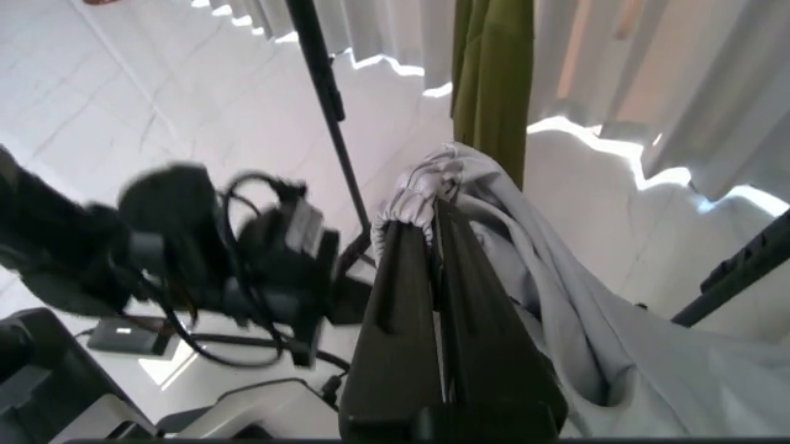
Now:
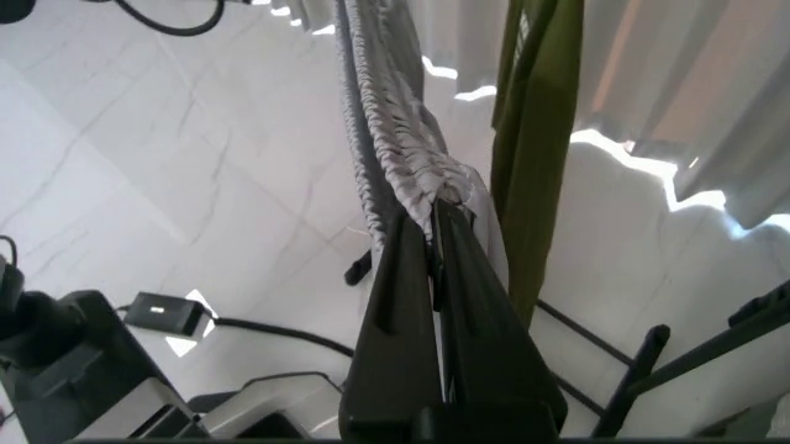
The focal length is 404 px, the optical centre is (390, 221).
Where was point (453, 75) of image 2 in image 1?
[421, 73]
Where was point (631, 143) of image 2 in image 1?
[598, 127]
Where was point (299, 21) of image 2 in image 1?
[261, 30]
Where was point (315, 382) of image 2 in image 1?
[293, 389]
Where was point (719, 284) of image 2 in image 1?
[691, 258]
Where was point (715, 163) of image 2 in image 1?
[677, 139]
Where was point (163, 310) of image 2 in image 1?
[130, 330]
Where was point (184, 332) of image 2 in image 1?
[154, 352]
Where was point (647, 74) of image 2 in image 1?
[606, 58]
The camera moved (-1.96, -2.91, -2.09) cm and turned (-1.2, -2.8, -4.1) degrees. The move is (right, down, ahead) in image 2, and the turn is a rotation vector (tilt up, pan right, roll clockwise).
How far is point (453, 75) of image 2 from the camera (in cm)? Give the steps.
Same point in image 1: (421, 73)
Lens distortion: small
Without the rotation = (421, 73) rotated by (1.2, 2.8, 4.1) degrees = (452, 66)
Shift in y = 66 - 75 = -9 px, too small to triangulate
Depth ~ 165.7 cm
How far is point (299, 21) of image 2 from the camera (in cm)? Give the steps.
Same point in image 1: (261, 30)
Lens distortion: small
Without the rotation = (261, 30) rotated by (1.2, 2.8, 4.1) degrees = (295, 14)
Shift in y = 14 - 21 = -7 px, too small to triangulate
Depth ~ 209.0 cm
